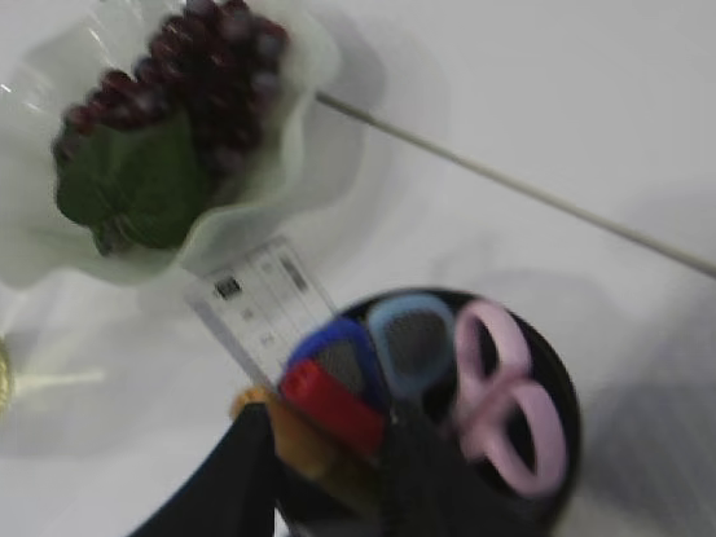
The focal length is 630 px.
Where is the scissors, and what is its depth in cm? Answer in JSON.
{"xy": [487, 401], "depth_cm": 16.4}
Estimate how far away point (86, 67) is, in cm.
40.8
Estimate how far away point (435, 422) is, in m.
0.199
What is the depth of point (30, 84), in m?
0.393
